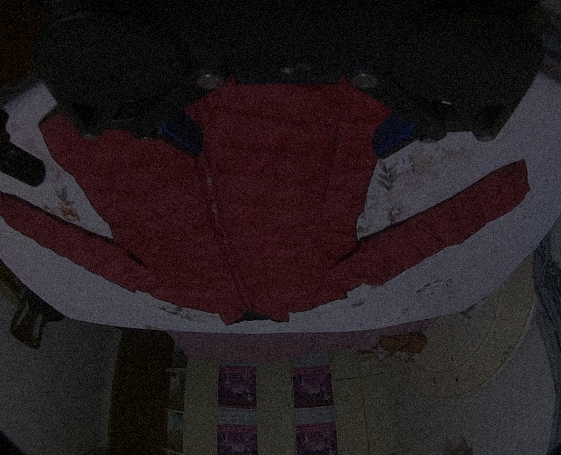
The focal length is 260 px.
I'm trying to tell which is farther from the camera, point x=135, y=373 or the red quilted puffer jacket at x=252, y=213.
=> point x=135, y=373
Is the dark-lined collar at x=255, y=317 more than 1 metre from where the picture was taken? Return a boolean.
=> false
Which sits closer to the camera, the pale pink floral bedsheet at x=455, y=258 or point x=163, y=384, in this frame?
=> the pale pink floral bedsheet at x=455, y=258
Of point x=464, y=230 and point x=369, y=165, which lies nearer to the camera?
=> point x=369, y=165
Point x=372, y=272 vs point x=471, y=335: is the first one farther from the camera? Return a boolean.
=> false
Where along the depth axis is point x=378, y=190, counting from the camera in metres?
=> about 0.383 metres
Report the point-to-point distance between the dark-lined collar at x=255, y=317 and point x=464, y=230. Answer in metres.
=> about 0.563 metres
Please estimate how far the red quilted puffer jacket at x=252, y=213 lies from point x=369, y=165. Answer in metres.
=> about 0.181 metres
